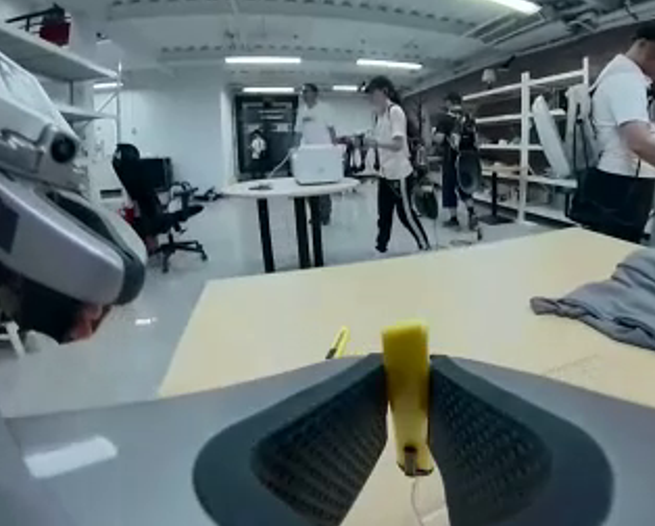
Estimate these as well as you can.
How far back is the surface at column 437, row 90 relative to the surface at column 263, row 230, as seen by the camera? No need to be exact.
The surface at column 437, row 90 sits 7 feet further back.
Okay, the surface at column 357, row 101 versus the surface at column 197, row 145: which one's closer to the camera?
That's the surface at column 357, row 101.
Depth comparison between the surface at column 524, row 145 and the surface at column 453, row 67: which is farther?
The surface at column 453, row 67, by depth.
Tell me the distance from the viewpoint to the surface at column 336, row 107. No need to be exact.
Looks like 17 feet.
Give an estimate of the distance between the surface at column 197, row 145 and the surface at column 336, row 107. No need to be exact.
The distance is about 9 feet.
